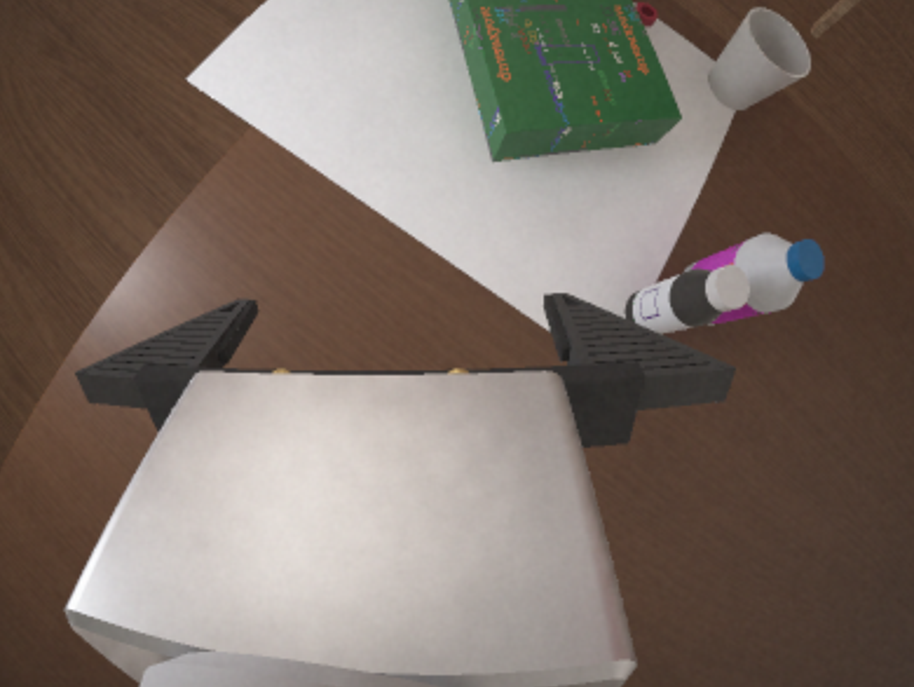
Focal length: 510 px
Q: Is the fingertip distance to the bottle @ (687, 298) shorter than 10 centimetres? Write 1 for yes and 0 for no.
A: 0
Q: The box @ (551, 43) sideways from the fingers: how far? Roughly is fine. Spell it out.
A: Right: eleven centimetres.
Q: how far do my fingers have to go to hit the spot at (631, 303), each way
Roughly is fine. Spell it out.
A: Right: seventeen centimetres / down: fourteen centimetres / forward: twenty-four centimetres.
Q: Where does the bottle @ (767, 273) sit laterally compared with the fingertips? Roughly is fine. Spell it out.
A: Right: twenty-five centimetres.
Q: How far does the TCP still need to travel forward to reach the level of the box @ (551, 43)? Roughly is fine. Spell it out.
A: Thirty-four centimetres.
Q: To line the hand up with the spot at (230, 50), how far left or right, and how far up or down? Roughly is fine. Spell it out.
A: Left: twenty-one centimetres / up: seven centimetres.
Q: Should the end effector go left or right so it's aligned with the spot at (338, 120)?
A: Left.
